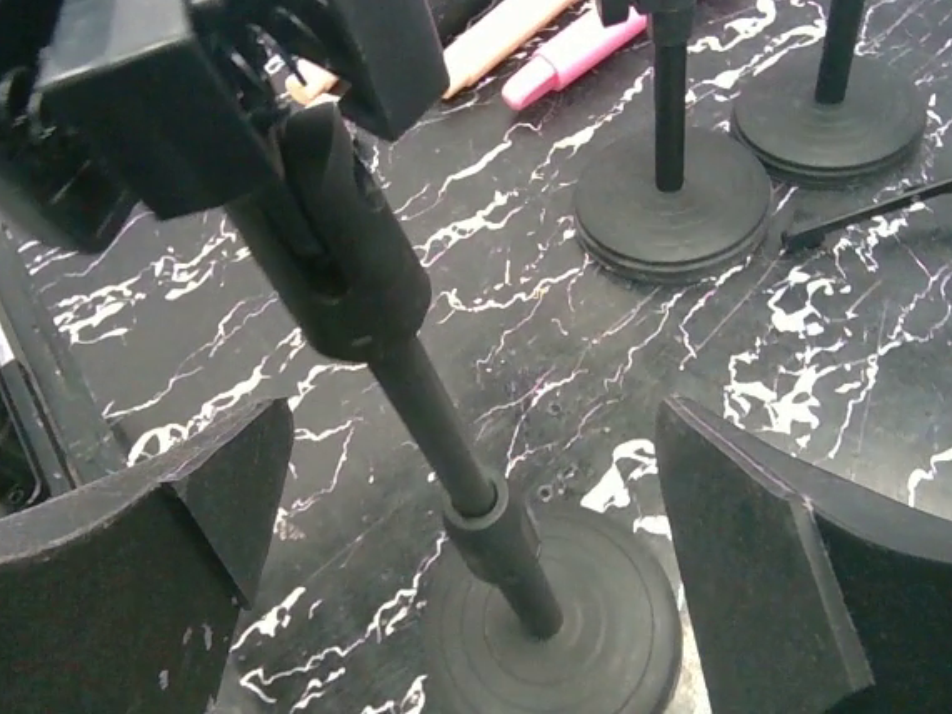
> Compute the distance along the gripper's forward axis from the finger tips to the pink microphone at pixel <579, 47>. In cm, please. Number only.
38.6
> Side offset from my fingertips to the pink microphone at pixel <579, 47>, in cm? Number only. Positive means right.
7.6
